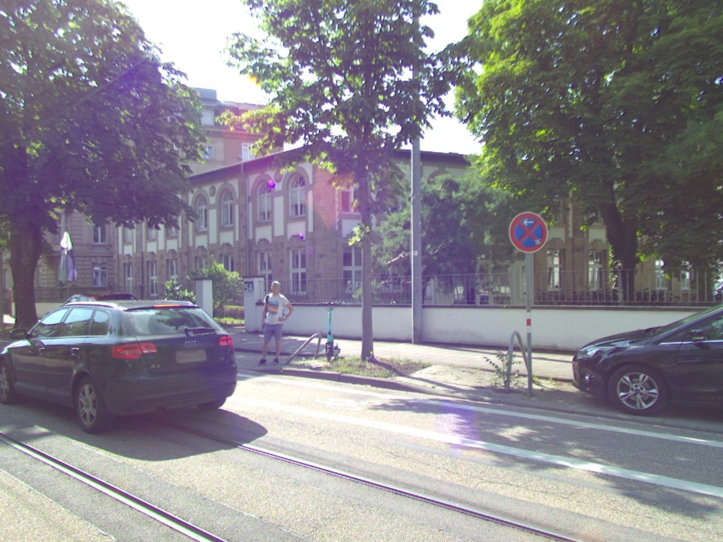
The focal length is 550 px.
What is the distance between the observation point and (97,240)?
5179cm

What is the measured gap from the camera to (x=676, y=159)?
1670cm

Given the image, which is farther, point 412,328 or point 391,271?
point 391,271

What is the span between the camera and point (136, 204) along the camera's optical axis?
1894cm

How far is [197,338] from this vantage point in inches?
228

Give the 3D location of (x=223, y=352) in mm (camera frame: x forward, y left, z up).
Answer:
(5883, 1516, -866)

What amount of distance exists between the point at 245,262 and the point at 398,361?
18928mm

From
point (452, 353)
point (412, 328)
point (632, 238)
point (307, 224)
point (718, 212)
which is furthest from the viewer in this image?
point (307, 224)

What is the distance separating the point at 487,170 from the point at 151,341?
58.4 feet

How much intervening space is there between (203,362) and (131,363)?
73 cm

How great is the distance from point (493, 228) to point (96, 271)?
125 ft

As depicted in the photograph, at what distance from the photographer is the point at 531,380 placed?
922cm

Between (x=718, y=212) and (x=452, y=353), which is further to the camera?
(x=718, y=212)

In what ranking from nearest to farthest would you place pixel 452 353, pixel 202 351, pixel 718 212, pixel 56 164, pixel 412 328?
pixel 202 351
pixel 452 353
pixel 412 328
pixel 718 212
pixel 56 164

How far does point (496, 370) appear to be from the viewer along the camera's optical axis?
9.86 metres

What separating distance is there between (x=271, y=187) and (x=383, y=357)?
17.0 meters

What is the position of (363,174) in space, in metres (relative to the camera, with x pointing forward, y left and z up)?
(10.48, -0.02, 1.78)

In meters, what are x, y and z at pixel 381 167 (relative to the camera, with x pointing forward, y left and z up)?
(10.21, -0.36, 1.86)

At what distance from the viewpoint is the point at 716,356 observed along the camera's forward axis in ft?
20.8

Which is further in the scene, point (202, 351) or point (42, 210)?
point (42, 210)

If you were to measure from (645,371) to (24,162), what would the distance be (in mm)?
24316

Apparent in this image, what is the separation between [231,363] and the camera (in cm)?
599

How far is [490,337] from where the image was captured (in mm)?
13203
